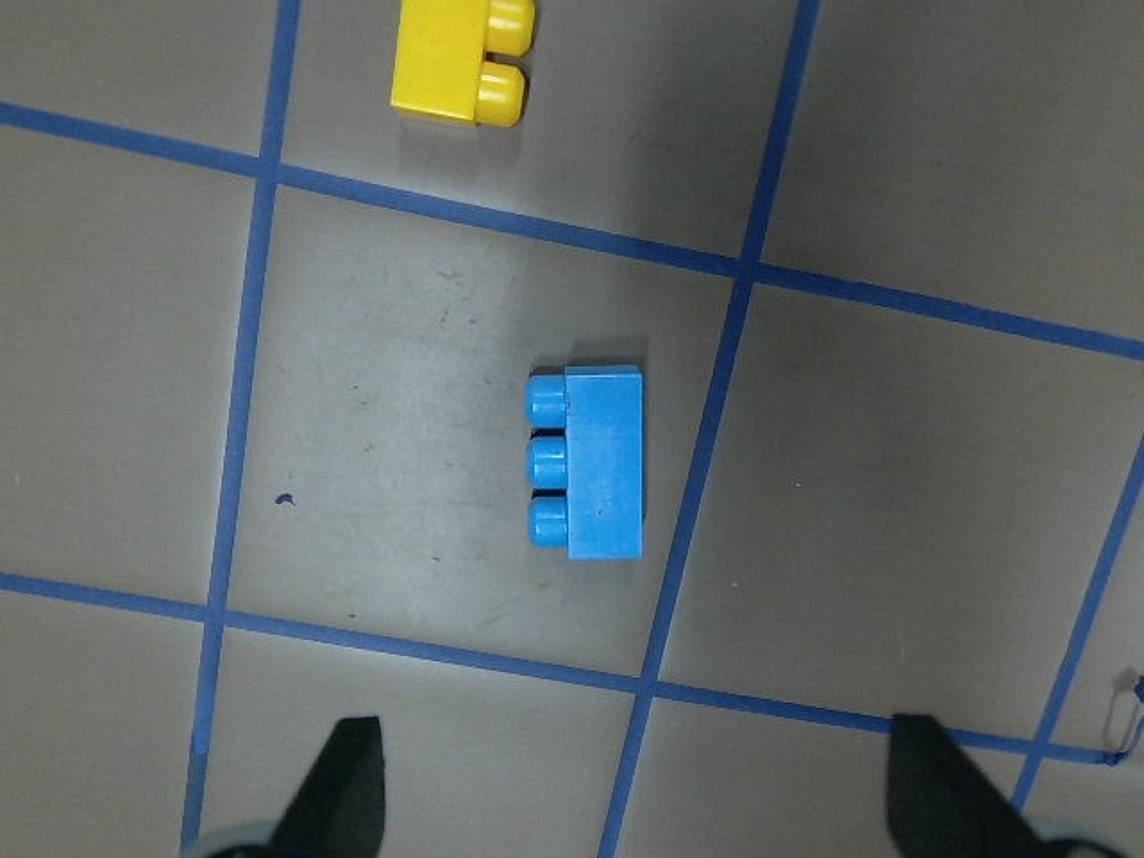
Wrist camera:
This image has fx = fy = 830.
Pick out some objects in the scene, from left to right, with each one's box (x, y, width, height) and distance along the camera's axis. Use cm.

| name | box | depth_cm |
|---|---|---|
| yellow toy brick | [391, 0, 145, 127] | 36.7 |
| blue toy brick | [526, 366, 118, 193] | 40.9 |

